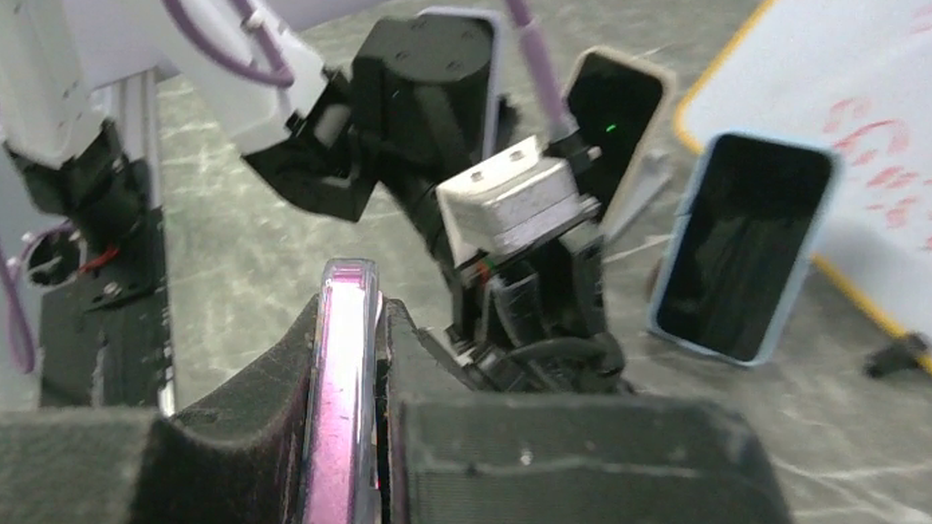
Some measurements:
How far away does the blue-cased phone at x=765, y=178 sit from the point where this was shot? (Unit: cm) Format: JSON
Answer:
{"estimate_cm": 35.5}
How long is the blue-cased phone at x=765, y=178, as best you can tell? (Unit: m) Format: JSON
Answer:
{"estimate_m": 0.150}
